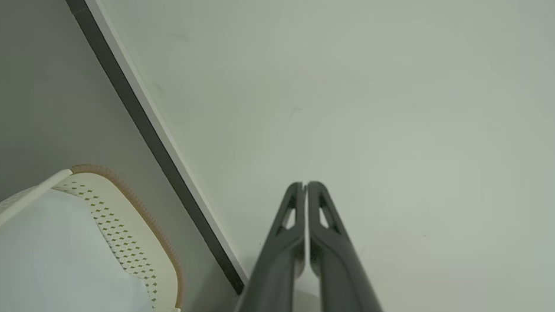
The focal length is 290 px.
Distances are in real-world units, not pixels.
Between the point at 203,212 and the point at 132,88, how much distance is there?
13.65 inches

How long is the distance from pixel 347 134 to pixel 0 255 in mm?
584

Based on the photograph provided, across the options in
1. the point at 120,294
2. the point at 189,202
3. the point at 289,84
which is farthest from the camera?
the point at 189,202

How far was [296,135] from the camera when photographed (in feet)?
2.115

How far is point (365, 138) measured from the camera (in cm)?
61.8

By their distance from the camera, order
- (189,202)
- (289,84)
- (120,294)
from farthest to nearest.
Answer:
(189,202), (289,84), (120,294)

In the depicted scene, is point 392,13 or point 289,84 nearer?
point 392,13

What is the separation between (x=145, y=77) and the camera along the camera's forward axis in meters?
0.646

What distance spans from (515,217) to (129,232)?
831 mm

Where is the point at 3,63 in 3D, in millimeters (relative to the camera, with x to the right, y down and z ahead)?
(-426, -144, 464)

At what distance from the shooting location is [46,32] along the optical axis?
1.771 feet

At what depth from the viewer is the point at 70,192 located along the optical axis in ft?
1.454

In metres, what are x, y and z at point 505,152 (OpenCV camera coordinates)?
(0.486, -0.009, 0.572)

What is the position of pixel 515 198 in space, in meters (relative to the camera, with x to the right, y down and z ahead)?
(0.552, 0.098, 0.614)

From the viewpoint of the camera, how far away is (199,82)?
2.062 ft

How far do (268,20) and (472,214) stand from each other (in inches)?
25.11

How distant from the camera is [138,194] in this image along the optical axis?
0.662 m

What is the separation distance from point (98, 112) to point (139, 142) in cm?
11.1

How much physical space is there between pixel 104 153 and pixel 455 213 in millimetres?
796

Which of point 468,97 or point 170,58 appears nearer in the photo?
point 468,97

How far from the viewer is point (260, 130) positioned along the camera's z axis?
2.151 ft

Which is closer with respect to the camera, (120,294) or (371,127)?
(120,294)

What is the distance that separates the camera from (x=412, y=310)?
2.762 feet
